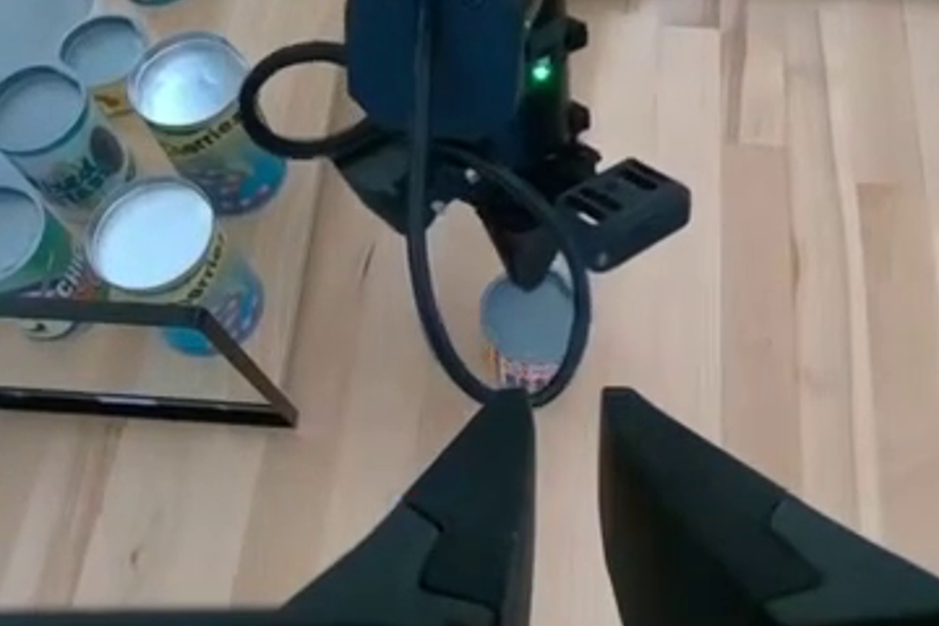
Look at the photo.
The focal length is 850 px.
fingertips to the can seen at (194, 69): 44.2 centimeters
